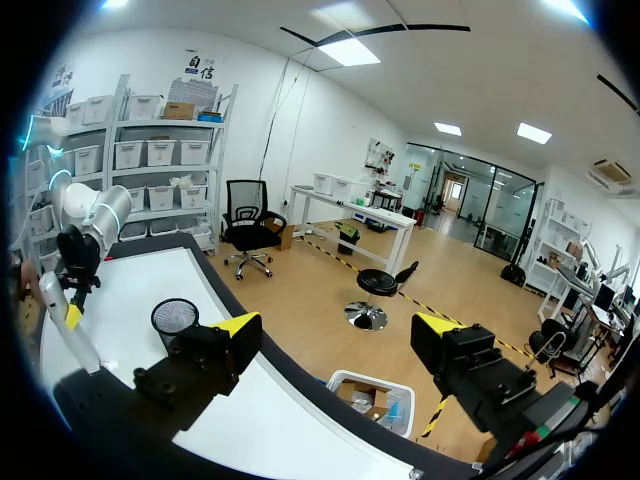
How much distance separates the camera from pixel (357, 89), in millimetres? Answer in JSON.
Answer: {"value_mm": 3257}
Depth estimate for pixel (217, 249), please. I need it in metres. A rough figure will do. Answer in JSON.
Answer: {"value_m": 2.14}
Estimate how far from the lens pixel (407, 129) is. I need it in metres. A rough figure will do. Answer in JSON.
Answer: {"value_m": 5.14}
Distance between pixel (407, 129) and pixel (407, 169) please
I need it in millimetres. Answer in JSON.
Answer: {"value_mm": 1211}
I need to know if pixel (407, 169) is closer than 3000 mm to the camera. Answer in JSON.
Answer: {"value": false}
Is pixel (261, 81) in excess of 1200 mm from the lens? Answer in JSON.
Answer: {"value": true}
